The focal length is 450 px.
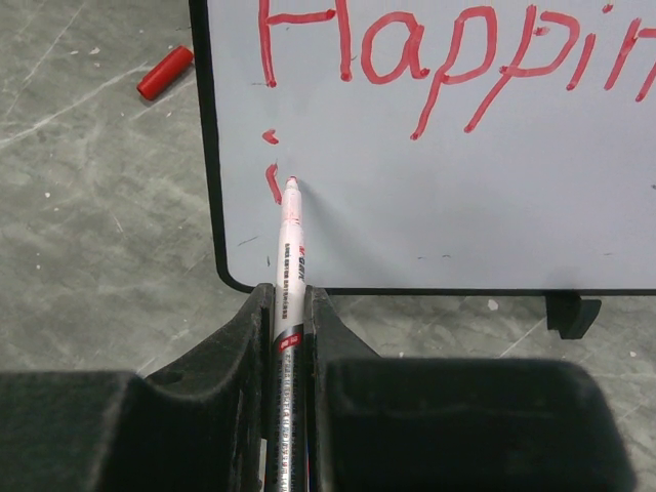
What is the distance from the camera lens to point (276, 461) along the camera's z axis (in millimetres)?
105

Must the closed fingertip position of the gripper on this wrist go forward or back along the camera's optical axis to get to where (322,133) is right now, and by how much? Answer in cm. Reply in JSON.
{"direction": "forward", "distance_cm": 3.2}

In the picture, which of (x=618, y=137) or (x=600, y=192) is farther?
(x=600, y=192)

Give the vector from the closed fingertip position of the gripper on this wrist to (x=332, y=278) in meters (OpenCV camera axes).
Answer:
(0.014, 0.000, 0.096)

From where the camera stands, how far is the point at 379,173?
19.8 centimetres

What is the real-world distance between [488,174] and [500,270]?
70 mm

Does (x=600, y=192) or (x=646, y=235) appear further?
(x=646, y=235)

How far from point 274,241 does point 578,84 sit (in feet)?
0.479

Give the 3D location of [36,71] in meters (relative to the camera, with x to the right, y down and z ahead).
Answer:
(-0.190, -0.114, 0.280)

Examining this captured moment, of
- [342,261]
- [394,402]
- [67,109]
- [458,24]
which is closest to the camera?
[394,402]

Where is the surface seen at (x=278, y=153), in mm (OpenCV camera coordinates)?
(-21, -39, 187)

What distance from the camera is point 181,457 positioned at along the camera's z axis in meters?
0.053

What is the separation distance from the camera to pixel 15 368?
24.2cm

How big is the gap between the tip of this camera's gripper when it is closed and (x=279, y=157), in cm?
6.8

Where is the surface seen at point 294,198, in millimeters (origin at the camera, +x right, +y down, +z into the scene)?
(-13, -19, 176)

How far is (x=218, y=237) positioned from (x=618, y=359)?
0.263m

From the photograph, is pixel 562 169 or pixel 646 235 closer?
pixel 562 169

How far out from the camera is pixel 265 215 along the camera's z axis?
0.211 meters

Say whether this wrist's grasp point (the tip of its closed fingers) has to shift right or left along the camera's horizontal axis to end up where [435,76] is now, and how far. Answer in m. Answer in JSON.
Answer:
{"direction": "right", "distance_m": 0.051}

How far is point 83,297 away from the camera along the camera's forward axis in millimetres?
255

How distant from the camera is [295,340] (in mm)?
129

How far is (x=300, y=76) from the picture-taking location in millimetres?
163

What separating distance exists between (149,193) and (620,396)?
0.323 metres

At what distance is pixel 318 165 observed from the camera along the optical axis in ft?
0.630

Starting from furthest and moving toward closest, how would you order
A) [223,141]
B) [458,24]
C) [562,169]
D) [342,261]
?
[342,261]
[562,169]
[223,141]
[458,24]

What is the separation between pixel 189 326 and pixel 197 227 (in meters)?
0.061

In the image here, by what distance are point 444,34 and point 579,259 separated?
158 mm
